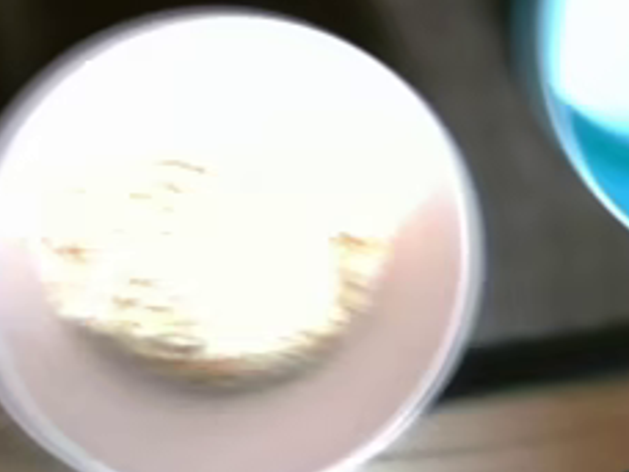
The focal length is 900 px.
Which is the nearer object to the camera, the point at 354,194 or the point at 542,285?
the point at 354,194

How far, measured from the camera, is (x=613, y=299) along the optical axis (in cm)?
28.2

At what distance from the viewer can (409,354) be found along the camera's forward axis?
23.6cm

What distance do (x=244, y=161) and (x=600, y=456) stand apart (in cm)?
15.3

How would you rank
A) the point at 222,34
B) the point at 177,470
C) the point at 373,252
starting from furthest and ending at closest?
1. the point at 373,252
2. the point at 177,470
3. the point at 222,34

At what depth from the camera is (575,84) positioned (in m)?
0.256

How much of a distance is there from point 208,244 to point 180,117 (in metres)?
0.043

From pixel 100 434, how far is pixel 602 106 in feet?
0.543

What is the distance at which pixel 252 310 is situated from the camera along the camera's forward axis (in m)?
0.257

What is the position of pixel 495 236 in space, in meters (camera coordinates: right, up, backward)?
(0.053, 0.000, -0.270)

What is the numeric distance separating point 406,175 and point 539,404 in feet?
0.336

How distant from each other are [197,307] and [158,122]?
0.190 feet

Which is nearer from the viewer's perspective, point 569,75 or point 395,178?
point 395,178

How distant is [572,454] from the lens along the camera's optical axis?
0.295m

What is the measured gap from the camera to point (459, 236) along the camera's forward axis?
0.725ft

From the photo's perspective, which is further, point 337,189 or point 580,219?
point 580,219

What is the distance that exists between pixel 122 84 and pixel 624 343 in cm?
17.8

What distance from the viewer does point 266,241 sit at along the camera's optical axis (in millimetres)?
258

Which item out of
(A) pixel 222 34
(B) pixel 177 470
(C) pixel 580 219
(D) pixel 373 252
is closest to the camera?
(A) pixel 222 34

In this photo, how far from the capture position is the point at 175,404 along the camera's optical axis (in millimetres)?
246

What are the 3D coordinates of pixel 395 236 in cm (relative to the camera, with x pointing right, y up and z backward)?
(2.2, 0.0, -24.3)

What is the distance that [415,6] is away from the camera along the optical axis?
24.9 centimetres

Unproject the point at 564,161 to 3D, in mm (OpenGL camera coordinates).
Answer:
(73, 22, -268)
